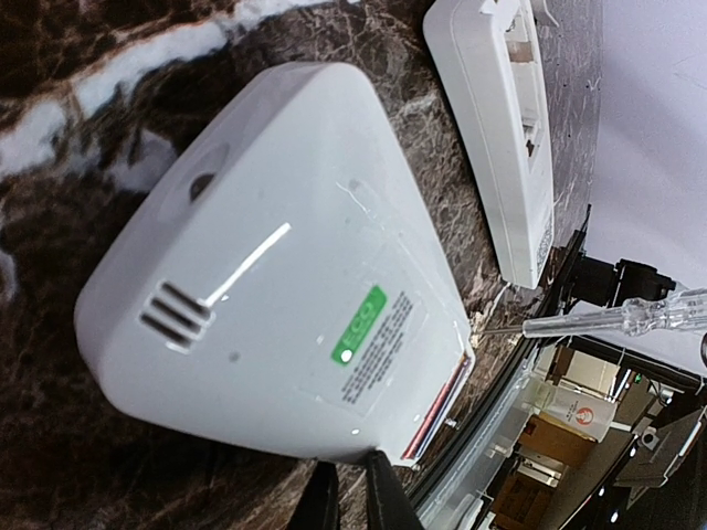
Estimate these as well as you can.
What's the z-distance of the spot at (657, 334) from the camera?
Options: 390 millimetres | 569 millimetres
569 millimetres
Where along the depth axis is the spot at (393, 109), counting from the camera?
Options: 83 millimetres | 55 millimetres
83 millimetres
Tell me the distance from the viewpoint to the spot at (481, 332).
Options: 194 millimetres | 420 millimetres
194 millimetres
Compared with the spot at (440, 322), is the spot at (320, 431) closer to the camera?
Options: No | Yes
Yes
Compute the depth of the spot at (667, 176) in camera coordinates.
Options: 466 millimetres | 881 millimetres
466 millimetres
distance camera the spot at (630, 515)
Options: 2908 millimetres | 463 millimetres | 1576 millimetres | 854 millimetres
2908 millimetres
